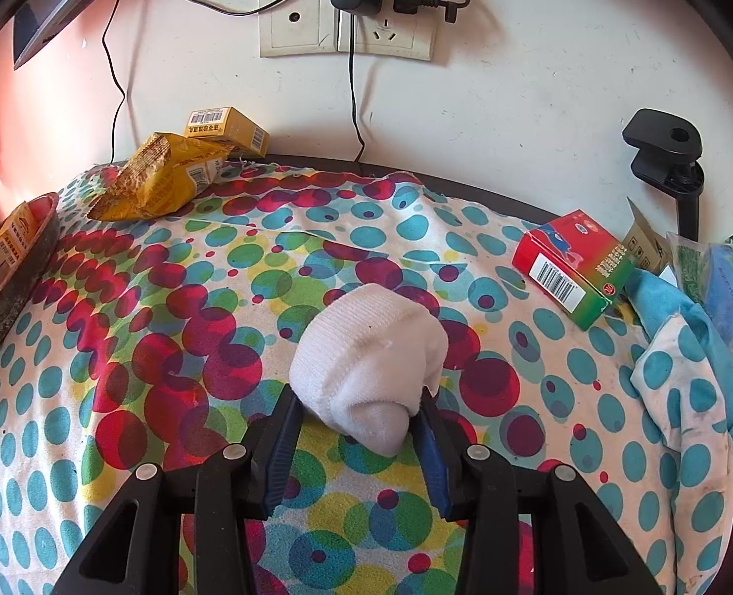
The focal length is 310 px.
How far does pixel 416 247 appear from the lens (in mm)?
196

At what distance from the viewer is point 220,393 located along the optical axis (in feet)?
0.393

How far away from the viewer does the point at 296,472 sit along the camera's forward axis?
100 mm

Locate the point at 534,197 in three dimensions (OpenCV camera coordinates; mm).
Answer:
(173, -104, 267)

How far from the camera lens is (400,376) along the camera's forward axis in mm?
88

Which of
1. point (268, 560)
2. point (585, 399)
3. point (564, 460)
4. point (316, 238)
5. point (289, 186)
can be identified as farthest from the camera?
point (289, 186)

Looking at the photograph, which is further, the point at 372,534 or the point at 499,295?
the point at 499,295

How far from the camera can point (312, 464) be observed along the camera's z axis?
0.103 meters

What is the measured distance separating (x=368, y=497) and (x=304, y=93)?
12.87 inches

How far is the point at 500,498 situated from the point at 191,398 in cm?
12.7

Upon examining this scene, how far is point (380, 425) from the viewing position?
0.280 ft

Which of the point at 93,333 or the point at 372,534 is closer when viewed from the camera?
the point at 372,534

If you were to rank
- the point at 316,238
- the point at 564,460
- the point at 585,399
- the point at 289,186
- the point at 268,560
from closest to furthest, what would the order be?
the point at 268,560 < the point at 564,460 < the point at 585,399 < the point at 316,238 < the point at 289,186

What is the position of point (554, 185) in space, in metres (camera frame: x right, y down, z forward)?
(0.189, -0.116, 0.249)

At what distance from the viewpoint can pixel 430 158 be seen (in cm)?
27.5

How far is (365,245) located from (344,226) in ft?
0.083

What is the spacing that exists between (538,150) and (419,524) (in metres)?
0.303

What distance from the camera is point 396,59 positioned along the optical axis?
209 millimetres

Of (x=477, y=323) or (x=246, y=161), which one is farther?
(x=246, y=161)

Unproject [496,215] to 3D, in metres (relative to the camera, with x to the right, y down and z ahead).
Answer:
(0.110, -0.071, 0.236)

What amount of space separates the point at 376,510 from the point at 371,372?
57 millimetres

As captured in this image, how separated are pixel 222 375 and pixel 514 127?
0.978ft

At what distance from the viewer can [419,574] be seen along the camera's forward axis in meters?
0.074
